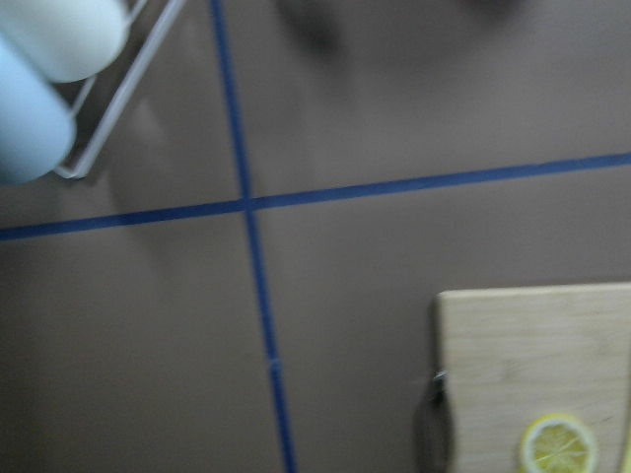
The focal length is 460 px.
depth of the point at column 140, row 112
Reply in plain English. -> From the viewpoint of this photo, the point at column 140, row 112 is 36.7 cm away.
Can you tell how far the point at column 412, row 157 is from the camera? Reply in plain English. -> The photo places the point at column 412, row 157 at a depth of 36.3 cm.
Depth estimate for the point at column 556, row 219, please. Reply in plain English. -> The camera is separated from the point at column 556, row 219 by 36.4 cm.
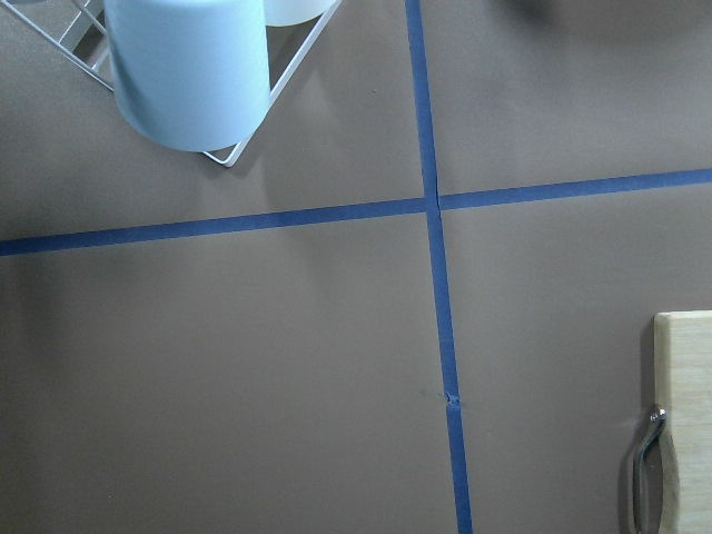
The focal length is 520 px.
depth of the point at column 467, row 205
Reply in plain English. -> From the viewpoint of this photo, the point at column 467, row 205 is 34.4 cm away.
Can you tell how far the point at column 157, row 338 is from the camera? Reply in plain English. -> The photo places the point at column 157, row 338 at a depth of 34.1 cm.
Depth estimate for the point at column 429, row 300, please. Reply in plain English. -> The camera is separated from the point at column 429, row 300 by 34.5 cm.
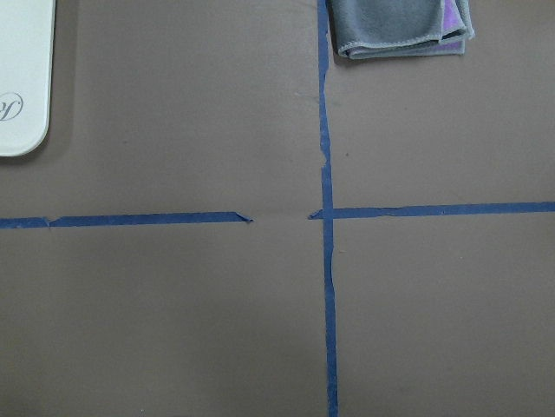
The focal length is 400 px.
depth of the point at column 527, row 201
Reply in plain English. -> From the viewpoint of this photo, the point at column 527, row 201 is 39.8 cm away.
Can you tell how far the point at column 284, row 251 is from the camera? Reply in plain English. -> The photo places the point at column 284, row 251 at a depth of 39.1 cm.
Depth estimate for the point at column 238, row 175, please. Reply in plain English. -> The camera is separated from the point at column 238, row 175 by 39.2 cm.
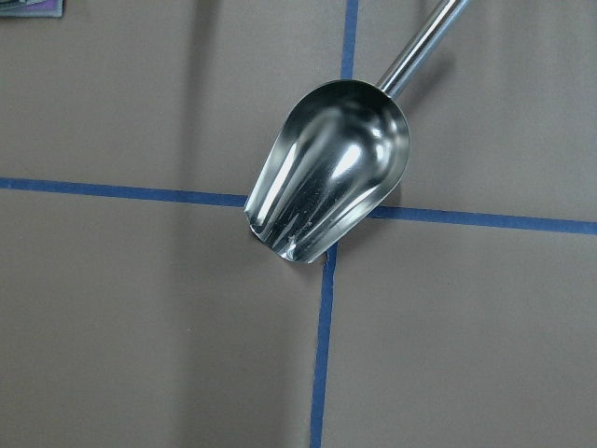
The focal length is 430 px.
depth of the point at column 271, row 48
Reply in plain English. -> From the viewpoint of this photo, the point at column 271, row 48 is 37.3 cm away.
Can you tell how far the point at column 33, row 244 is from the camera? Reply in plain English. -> The photo places the point at column 33, row 244 at a depth of 37.6 cm.
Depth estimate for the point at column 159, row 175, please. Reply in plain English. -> The camera is separated from the point at column 159, row 175 by 37.2 cm.
